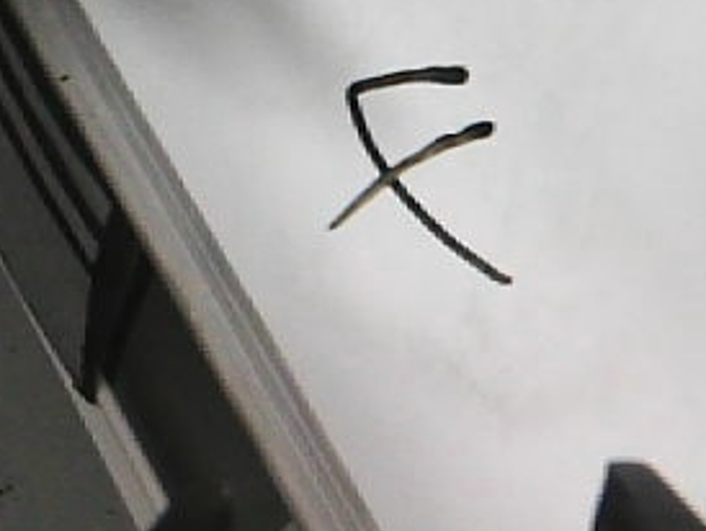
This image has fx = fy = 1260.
Out of the spot at 506,114 and the spot at 70,248, which one is the farther away?
The spot at 70,248.

Give me the range from the camera to the spot at 225,217. I need it in meters.
0.358 m.

At what distance from the camera does the spot at 678,55 appear? I need it in meters.
0.292 m.

Tell me if the spot at 300,447 is beyond 0.8 m from the camera. Write 1 for yes and 0 for no.
0

In this picture, how far from the camera is the spot at 24,444? I need it in meters.
1.168 m.

How far apart are the spot at 225,217 and the spot at 506,114 in real space, point to point? I need it in meters.
0.089 m.

Please estimate how far the spot at 300,447 lies from the spot at 678,55. I need it in meters.
0.145 m.

From this vantage point, how far off is the spot at 122,29? I need it in meters.
0.373 m.

